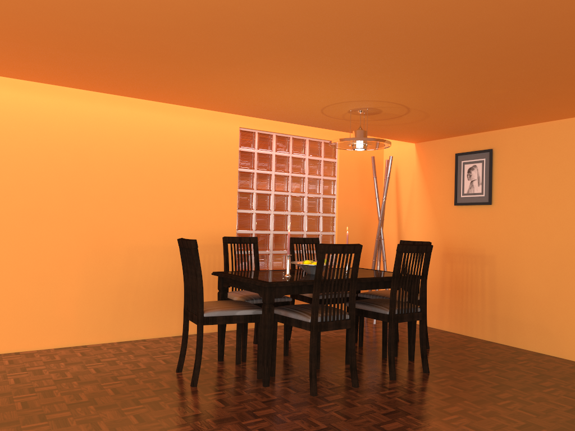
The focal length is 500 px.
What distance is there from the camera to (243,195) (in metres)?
4.26

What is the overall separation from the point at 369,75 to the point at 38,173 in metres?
2.29

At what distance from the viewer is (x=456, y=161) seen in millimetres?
4335

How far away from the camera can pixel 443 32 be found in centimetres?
207

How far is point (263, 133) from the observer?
4366mm

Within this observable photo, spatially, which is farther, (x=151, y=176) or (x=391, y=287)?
(x=151, y=176)

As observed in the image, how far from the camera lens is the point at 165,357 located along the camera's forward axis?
3275mm

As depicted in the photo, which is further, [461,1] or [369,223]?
[369,223]

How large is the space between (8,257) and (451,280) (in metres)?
3.47

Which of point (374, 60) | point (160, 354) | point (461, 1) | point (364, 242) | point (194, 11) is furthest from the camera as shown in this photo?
point (364, 242)

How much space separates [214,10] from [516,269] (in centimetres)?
307

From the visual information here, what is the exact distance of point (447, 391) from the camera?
8.99ft

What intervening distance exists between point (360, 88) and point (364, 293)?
1.54 m

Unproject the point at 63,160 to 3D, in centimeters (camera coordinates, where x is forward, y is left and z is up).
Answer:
(347, 156, 39)

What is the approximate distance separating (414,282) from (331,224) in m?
1.53

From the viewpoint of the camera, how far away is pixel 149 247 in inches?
150

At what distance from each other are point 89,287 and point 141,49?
74.8 inches

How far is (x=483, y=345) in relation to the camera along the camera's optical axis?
388 cm

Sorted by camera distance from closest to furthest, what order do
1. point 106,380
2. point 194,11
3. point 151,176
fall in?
point 194,11 → point 106,380 → point 151,176

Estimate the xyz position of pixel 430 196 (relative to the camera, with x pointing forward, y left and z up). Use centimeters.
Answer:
(460, -132, 18)

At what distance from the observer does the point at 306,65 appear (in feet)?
8.40

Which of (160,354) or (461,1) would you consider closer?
(461,1)

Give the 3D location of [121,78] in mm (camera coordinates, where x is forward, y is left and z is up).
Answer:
(2880, 960, 791)
